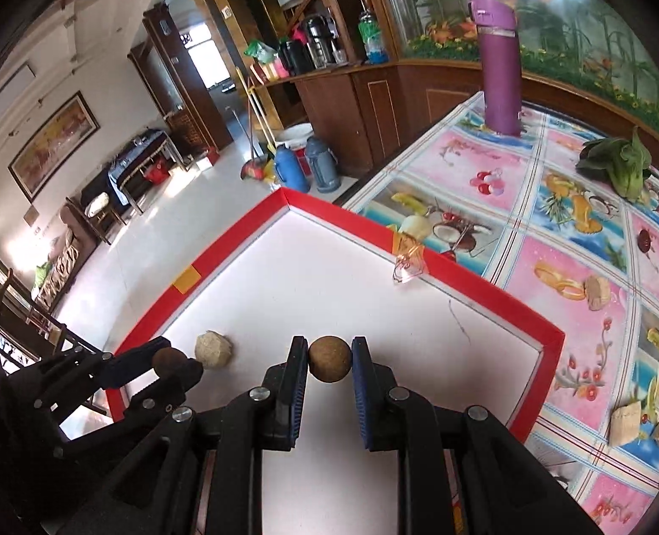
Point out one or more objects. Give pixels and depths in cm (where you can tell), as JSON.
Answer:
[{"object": "lighter brown round fruit", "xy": [330, 359], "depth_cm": 10.6}, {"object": "leafy green vegetable", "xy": [620, 164]}, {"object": "fruit-print cloth", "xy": [565, 253]}, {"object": "purple flask", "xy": [499, 67]}]

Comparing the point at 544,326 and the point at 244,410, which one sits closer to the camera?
the point at 244,410

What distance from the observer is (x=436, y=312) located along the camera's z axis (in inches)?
6.31

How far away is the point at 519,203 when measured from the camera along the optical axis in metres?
0.20

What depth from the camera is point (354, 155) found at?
146.3 centimetres

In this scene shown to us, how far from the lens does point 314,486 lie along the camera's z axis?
109 mm

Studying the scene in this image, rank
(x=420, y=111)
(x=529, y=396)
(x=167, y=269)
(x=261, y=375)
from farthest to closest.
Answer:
1. (x=167, y=269)
2. (x=420, y=111)
3. (x=261, y=375)
4. (x=529, y=396)

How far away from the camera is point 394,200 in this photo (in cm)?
23.8

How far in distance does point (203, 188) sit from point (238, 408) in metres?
2.76

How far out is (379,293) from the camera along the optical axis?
7.05 inches

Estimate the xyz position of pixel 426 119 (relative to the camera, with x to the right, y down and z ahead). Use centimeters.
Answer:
(49.7, -76.5, 112.0)

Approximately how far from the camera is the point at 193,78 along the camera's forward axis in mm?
2297

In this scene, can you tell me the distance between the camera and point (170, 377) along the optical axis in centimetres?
11.3

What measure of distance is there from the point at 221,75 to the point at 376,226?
557.0 centimetres

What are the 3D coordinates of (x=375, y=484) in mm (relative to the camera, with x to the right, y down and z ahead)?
(25, 118, 104)

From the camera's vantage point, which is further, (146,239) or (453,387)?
(146,239)

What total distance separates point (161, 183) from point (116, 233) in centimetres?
98.4

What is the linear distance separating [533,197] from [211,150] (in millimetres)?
3448
